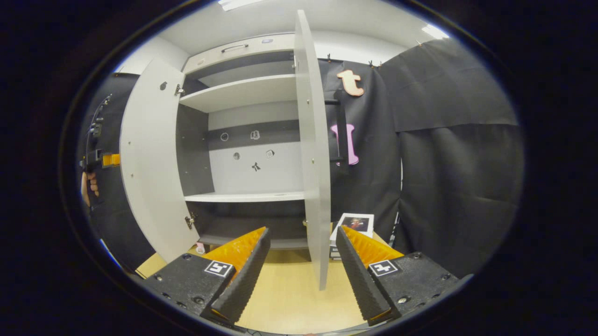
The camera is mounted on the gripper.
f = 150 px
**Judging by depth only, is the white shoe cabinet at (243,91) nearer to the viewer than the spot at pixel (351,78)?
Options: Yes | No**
Yes

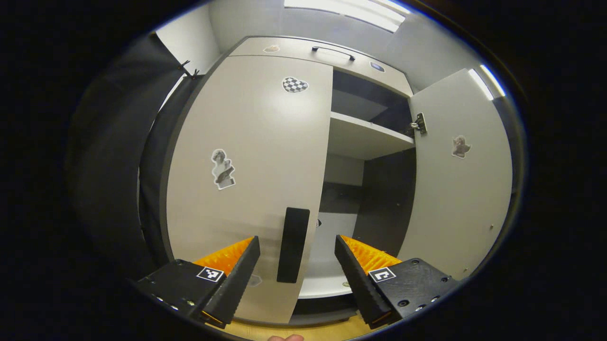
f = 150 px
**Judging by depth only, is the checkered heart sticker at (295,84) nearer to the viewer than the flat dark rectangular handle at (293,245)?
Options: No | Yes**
No

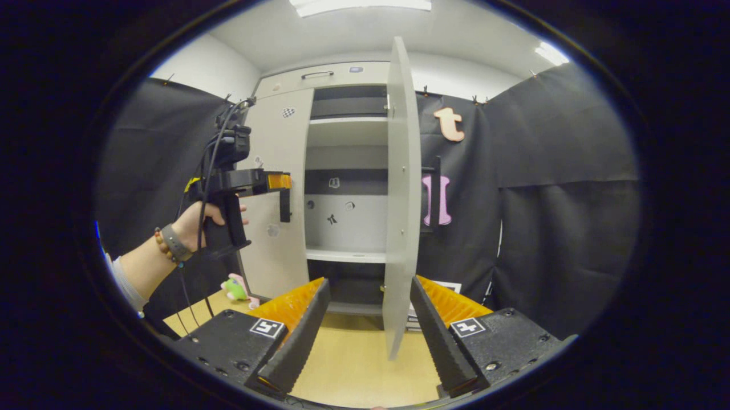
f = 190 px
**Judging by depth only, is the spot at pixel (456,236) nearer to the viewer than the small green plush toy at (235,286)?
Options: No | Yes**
No

